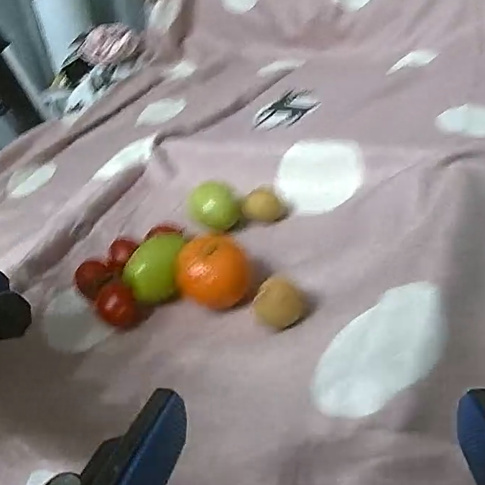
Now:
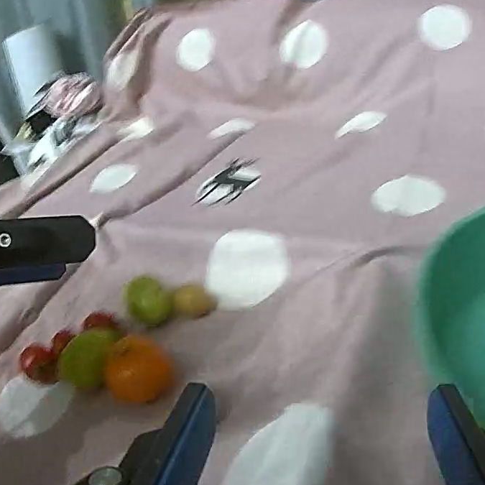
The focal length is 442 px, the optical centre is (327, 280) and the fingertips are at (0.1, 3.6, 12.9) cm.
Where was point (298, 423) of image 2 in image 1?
[402, 304]
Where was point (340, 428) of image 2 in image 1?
[451, 304]
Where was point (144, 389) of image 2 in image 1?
[222, 285]
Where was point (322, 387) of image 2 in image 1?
[424, 269]
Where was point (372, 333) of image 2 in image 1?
[465, 222]
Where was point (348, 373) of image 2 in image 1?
[450, 255]
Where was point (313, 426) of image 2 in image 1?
[421, 304]
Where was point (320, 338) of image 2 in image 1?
[410, 230]
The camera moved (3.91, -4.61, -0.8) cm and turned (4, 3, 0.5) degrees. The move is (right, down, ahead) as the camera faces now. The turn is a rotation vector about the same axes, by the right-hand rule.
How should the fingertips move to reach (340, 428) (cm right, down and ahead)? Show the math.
Same point in image 1: (451, 304)
Lens distortion: small
Without the rotation = (451, 304) rotated by (-4, -3, -0.5) degrees = (427, 334)
Shift in y = 334 - 428 = -94 px
Pixels from centre = 334 - 280 = 54 px
Depth = (focal length * move down - pixels from centre * move ahead) / shift = (442 * (-4.61) - 54 * (-0.8)) / (-94) = (-2037.62 - (-43.2)) / (-94) = -1994.42 / (-94) = 21.2 cm
Right of the camera ~ 0.7 cm
Down from the camera ~ 7.5 cm
Offset = (right, down, depth) - fingertips = (0.7, 7.5, 21.2) - (0.1, 3.6, 12.9) = (0.6, 3.9, 8.3) cm
If I closed now, would that point be between the fingertips? no
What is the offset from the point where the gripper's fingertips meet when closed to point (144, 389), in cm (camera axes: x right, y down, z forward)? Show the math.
Same point in image 1: (222, 285)
Lens distortion: too large to triangulate
Estimated depth ~ 24.3 cm
Right of the camera ~ -11.0 cm
Down from the camera ~ 6.5 cm
Offset = (right, down, depth) - fingertips = (-11.0, 6.5, 24.3) - (0.1, 3.6, 12.9) = (-11.1, 2.9, 11.4) cm
If I closed now, would that point be between the fingertips? no
